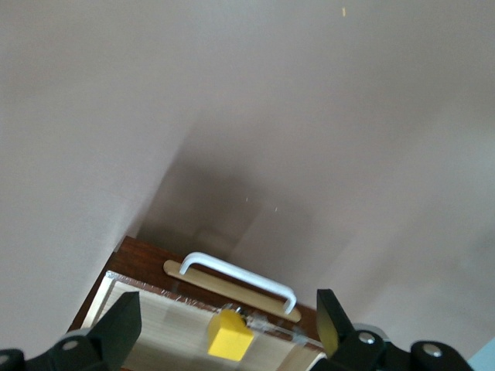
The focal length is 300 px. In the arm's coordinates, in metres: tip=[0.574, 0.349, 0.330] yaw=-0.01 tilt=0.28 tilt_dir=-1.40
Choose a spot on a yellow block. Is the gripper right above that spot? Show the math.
Yellow block: at (229, 335)
Spot straight below the gripper: (229, 143)
Offset right in the image ≈ -0.007 m
Offset up in the image ≈ -0.217 m
Image right, in the arm's axes = (cos(yaw), sin(yaw)) = (cos(-0.01), sin(-0.01)) = (1.000, -0.010)
Image up, in the arm's axes = (-sin(yaw), cos(yaw)) = (0.010, 1.000)
Move = offset right · image right + offset up · image up = -0.007 · (1.000, -0.010) + (-0.217) · (0.010, 1.000) = (-0.009, -0.217) m
Target = tip + move = (0.574, 0.349) + (-0.009, -0.217) = (0.565, 0.132) m
Distance to move = √((-0.009)² + (-0.217)²) = 0.217 m
Lined up (within 0.02 m)? 0.217 ≥ 0.02, so no
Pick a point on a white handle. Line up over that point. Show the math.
White handle: at (195, 258)
Spot straight below the gripper: (229, 143)
Offset right in the image ≈ -0.045 m
Offset up in the image ≈ -0.106 m
Image right, in the arm's axes = (cos(yaw), sin(yaw)) = (cos(-0.01), sin(-0.01)) = (1.000, -0.010)
Image up, in the arm's axes = (-sin(yaw), cos(yaw)) = (0.010, 1.000)
Move = offset right · image right + offset up · image up = -0.045 · (1.000, -0.010) + (-0.106) · (0.010, 1.000) = (-0.046, -0.106) m
Target = tip + move = (0.574, 0.349) + (-0.046, -0.106) = (0.528, 0.243) m
Distance to move = √((-0.046)² + (-0.106)²) = 0.116 m
Lined up to begin with (within 0.02 m)? 0.116 ≥ 0.02, so no
